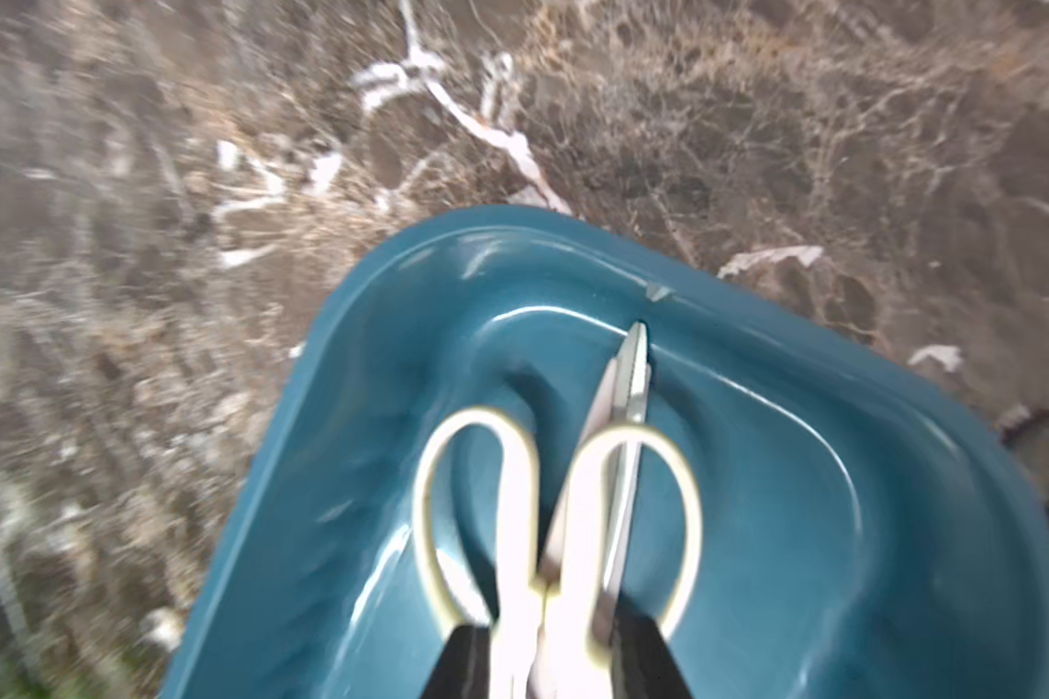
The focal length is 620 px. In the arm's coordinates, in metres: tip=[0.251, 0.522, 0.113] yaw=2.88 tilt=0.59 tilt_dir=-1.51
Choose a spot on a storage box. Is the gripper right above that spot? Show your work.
Storage box: pixel (905, 521)
Spot straight below the gripper: (598, 535)
Gap right in the picture ~ 0.079 m
Gap up in the picture ~ 0.007 m
Picture right, in the arm's axes = (cos(yaw), sin(yaw)) = (cos(2.88), sin(2.88)) = (-0.966, 0.259)
Picture up, in the arm's axes = (-sin(yaw), cos(yaw)) = (-0.259, -0.966)
Move = gap right * picture right + gap up * picture up = 0.079 * (-0.966, 0.259) + 0.007 * (-0.259, -0.966) = (-0.078, 0.014) m
Target = tip + move = (0.251, 0.522) + (-0.078, 0.014) = (0.173, 0.536) m
Length of the move = sqrt((-0.078)**2 + 0.014**2) = 0.079 m
Lined up (within 0.02 m)? 0.079 >= 0.02, so no
